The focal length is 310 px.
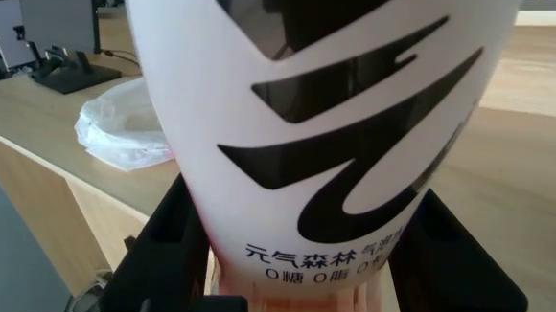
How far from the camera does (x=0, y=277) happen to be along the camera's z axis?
151.8cm

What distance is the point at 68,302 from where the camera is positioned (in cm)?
135.7

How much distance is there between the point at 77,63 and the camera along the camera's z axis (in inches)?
36.65

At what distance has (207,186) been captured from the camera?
0.222 feet

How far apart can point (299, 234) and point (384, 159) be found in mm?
24

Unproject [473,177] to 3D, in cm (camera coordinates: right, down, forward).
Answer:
(24.6, 2.7, 40.4)

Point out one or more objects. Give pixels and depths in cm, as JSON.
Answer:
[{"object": "held bottle", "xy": [320, 132], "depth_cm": 5.3}]

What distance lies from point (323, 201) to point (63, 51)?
48.10 inches

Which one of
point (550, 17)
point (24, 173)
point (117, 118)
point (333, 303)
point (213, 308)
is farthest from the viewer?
point (24, 173)

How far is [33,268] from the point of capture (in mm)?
1543

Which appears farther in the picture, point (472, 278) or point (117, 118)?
point (117, 118)

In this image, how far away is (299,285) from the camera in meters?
0.082

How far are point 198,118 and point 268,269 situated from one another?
4.4cm

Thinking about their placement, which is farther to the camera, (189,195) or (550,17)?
(550,17)

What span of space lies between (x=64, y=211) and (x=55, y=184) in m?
0.131

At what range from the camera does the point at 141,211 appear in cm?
39.7

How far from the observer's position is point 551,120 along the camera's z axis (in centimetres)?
51.5

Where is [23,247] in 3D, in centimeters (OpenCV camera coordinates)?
(-134.6, 48.4, 164.7)
